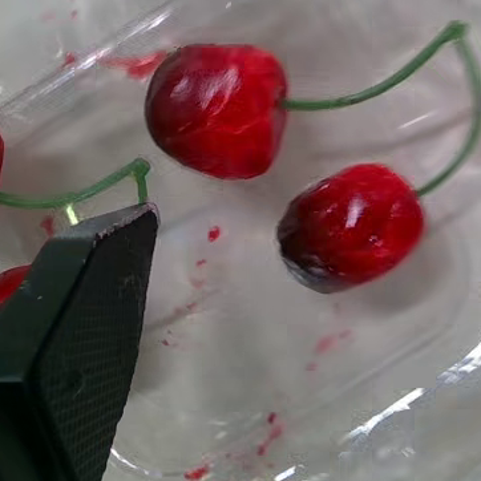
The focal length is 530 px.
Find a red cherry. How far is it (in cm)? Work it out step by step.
Position in the image: (214, 116)
Edges: (145, 112), (285, 112)
Span in the image = 285 - 145 = 140 px
True span ≈ 2.9 cm
Distance from the camera = focal length × true span / span in the image = 530 × 2.9 / 140 = 11.0 cm
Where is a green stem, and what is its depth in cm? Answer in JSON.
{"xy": [456, 29], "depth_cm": 12.3}
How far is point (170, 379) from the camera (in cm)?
12.4
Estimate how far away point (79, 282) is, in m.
0.067
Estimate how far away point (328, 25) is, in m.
0.125
